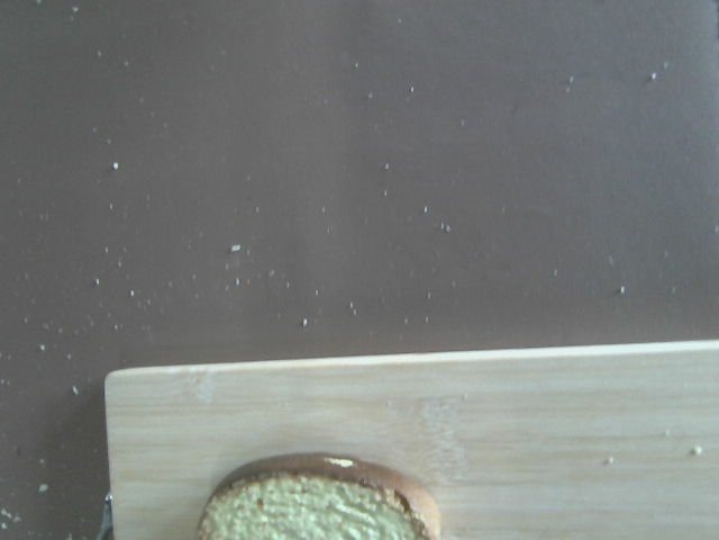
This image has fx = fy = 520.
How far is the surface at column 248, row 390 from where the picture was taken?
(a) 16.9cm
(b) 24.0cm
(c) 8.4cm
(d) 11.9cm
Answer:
b
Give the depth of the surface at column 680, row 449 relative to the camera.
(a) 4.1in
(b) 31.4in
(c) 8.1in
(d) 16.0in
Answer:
c
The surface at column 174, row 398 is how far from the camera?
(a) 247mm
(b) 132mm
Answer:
a
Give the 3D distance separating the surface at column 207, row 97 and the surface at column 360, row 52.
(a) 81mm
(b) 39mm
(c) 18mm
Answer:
a
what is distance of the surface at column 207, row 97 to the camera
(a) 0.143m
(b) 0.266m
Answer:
b
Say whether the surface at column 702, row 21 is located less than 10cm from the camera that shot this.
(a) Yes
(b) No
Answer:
b
